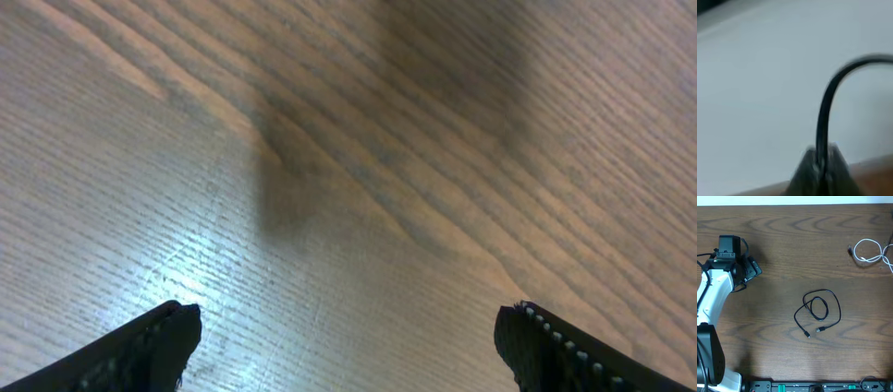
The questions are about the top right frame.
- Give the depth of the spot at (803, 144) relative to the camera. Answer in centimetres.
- about 39.4 cm
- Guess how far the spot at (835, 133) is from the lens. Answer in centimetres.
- about 36.8 cm
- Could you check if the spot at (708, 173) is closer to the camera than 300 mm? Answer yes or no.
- no
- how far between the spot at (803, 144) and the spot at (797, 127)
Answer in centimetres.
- about 4.6 cm
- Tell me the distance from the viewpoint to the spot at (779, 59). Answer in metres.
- about 0.296 m
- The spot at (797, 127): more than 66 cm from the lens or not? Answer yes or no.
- no
